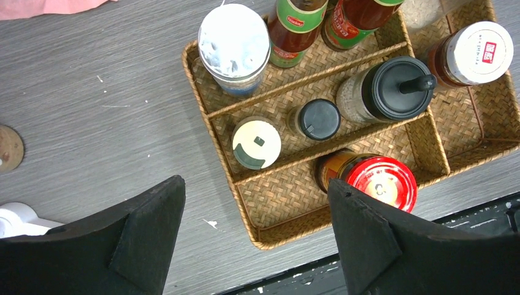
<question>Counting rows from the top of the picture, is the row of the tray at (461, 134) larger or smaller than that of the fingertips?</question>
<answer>Smaller</answer>
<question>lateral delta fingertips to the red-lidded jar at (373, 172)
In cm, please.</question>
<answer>Right by 10.2 centimetres</answer>
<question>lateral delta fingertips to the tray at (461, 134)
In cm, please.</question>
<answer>Right by 28.7 centimetres</answer>
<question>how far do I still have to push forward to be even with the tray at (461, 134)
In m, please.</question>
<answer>Around 0.171 metres</answer>
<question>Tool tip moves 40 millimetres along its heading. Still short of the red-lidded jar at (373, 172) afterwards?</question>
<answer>Yes</answer>
